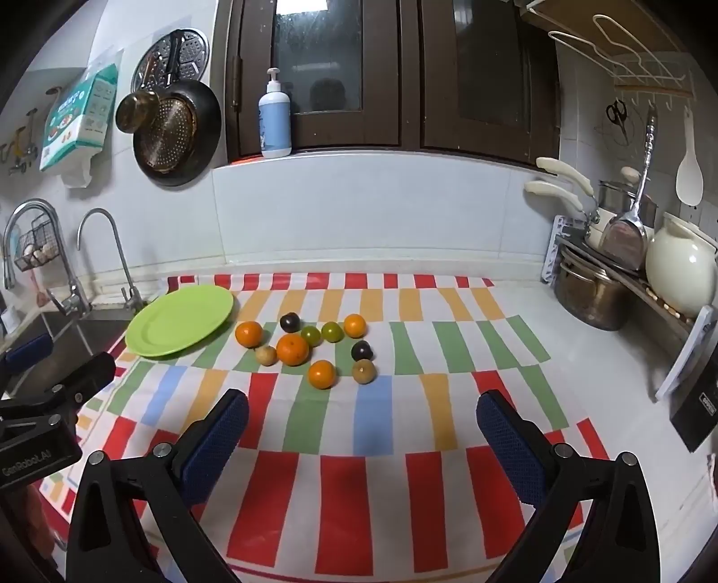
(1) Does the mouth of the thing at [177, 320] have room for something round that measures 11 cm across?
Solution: yes
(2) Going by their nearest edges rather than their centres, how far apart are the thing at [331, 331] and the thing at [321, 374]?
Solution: 7 cm
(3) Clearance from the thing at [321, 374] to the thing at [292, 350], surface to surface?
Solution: 3 cm
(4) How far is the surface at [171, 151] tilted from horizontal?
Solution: 84°
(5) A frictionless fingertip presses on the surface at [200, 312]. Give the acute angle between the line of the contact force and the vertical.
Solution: 4°
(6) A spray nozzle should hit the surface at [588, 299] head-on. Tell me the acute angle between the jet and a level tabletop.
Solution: 4°
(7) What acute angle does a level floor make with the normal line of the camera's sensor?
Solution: 28°
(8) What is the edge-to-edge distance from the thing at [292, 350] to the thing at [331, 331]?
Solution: 4 cm
